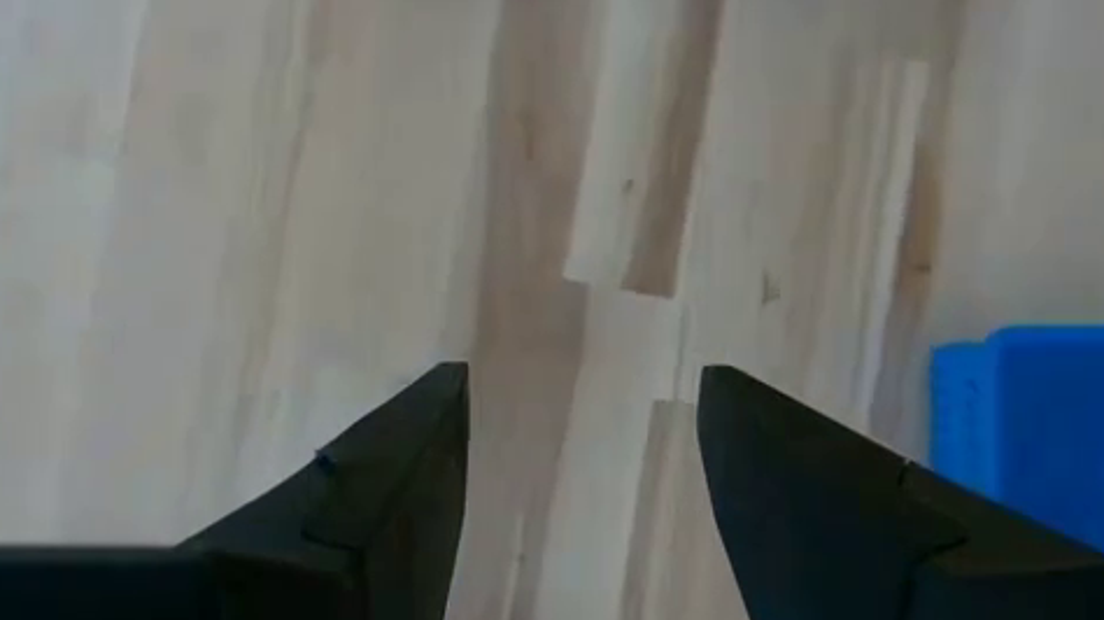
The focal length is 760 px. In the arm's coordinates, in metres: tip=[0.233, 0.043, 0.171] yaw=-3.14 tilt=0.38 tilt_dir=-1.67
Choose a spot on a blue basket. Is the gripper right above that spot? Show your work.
Blue basket: at (1100, 423)
Where the gripper would land: (537, 332)
Gap right in the picture ≈ 0.234 m
Gap up in the picture ≈ -0.038 m
Picture right, in the arm's axes = (cos(yaw), sin(yaw)) = (cos(-3.14), sin(-3.14)) = (-1.000, -0.002)
Picture up, in the arm's axes = (-sin(yaw), cos(yaw)) = (0.002, -1.000)
Move = gap right × picture right + gap up × picture up = 0.234 × (-1.000, -0.002) + (-0.038) × (0.002, -1.000) = (-0.234, 0.038) m
New position = tip + move = (0.233, 0.043) + (-0.234, 0.038) = (-0.001, 0.081) m
Length of the move = √((-0.234)² + 0.038²) = 0.237 m
Lined up (within 0.02 m)? 0.237 ≥ 0.02, so no
